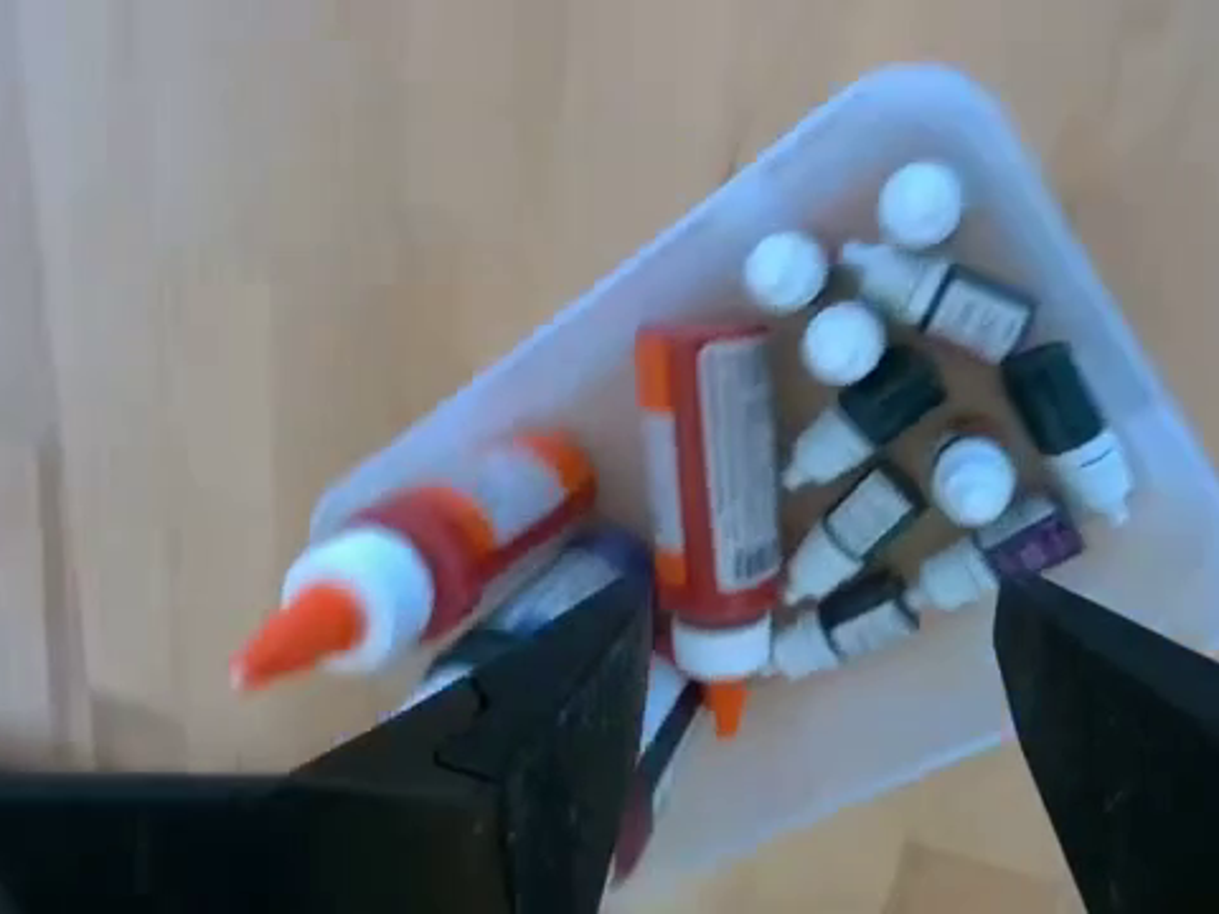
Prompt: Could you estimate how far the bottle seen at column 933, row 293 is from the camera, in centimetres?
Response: 19.8 centimetres

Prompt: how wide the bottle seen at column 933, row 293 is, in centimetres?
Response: 1.7 centimetres

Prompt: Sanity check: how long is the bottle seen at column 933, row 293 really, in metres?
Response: 0.049 metres

